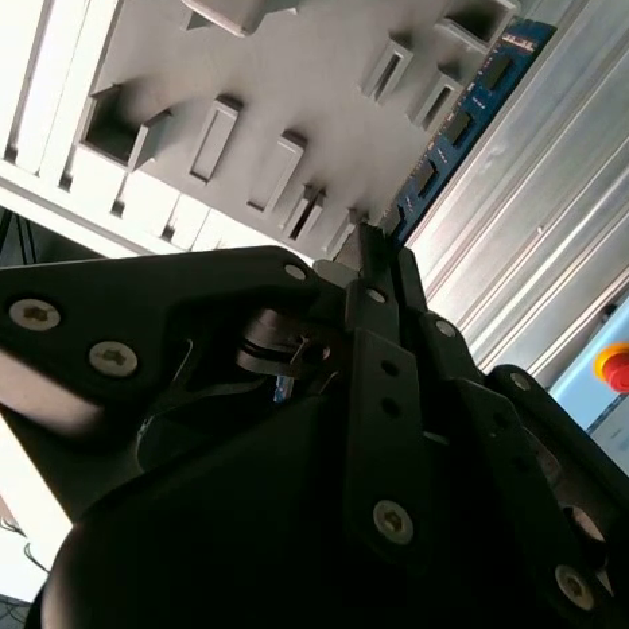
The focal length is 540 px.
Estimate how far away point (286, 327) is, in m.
0.112
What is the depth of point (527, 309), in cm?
42.3
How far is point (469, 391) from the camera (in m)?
0.102
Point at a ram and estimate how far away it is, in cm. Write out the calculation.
Position in the image: (472, 112)
Endpoints: (400, 215), (537, 21)
Size in the image = √((537 − 400)² + (215 − 21)²) = 237 px
Physical size ≈ 6.1 cm
Distance from the camera = focal length × physical size ÷ size in the image = 540 × 6.1 ÷ 237 = 13.9 cm
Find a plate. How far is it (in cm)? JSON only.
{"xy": [302, 62], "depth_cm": 33.0}
